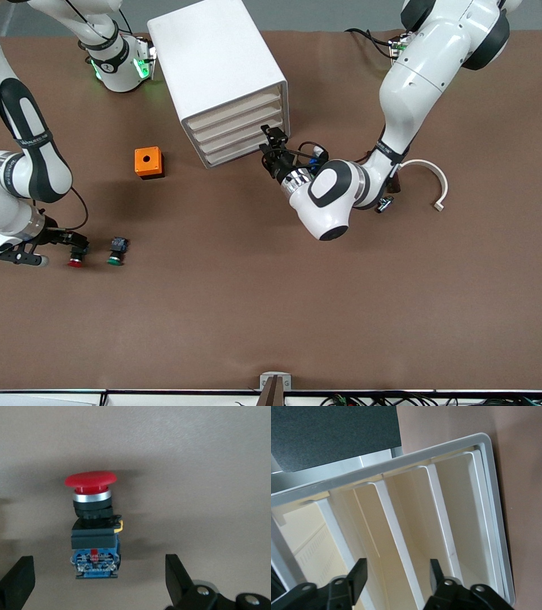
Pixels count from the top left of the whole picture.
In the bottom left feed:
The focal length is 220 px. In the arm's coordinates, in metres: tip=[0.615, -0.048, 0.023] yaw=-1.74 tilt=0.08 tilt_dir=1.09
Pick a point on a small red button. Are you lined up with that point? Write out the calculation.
Small red button: pixel (91, 524)
Where the gripper would land: (101, 554)
Error right in the image ≈ -0.008 m
Error up in the image ≈ 0.022 m
Image right, in the arm's axes = (cos(yaw), sin(yaw)) = (cos(-1.74), sin(-1.74)) = (-0.168, -0.986)
Image up, in the arm's axes = (-sin(yaw), cos(yaw)) = (0.986, -0.168)
Move = error right × image right + error up × image up = -0.008 × (-0.168, -0.986) + 0.022 × (0.986, -0.168) = (0.023, 0.004) m
Target = tip + move = (0.615, -0.048) + (0.023, 0.004) = (0.638, -0.044) m
Distance to move = √(0.023² + 0.004²) = 0.023 m
Lined up (within 0.02 m)? 0.023 ≥ 0.02, so no
